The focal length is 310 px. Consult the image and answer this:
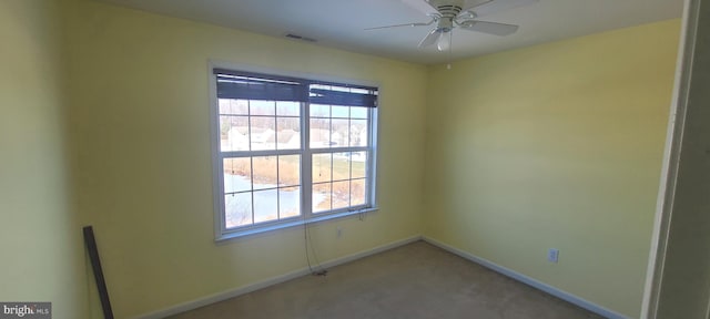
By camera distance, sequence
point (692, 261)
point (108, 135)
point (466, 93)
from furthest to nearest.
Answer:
1. point (466, 93)
2. point (108, 135)
3. point (692, 261)

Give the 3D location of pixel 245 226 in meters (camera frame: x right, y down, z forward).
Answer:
(-1.02, 0.63, 2.92)

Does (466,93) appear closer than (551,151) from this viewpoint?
No

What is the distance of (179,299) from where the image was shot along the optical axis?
258 centimetres

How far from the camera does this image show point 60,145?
1.83m

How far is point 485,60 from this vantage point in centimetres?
333

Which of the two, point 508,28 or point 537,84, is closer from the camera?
point 508,28

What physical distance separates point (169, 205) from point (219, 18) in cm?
150

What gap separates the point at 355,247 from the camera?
3641mm

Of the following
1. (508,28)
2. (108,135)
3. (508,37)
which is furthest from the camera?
(508,37)

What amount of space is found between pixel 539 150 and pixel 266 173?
262 cm

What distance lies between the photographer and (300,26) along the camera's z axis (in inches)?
97.6

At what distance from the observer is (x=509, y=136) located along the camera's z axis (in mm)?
3219

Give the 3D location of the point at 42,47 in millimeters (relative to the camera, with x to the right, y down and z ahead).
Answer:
(-1612, -581, 1611)

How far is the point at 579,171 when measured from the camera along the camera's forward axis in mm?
2727

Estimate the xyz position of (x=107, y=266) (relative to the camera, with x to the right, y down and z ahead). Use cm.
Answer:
(-181, 78, 227)

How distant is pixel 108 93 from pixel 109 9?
1.85 ft

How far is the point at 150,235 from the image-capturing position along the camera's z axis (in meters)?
2.42

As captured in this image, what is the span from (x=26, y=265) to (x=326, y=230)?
2.37 metres

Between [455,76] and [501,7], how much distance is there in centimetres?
223

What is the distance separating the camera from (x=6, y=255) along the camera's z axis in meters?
1.14

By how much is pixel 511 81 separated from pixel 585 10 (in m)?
1.11

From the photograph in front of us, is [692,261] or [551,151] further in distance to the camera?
[551,151]
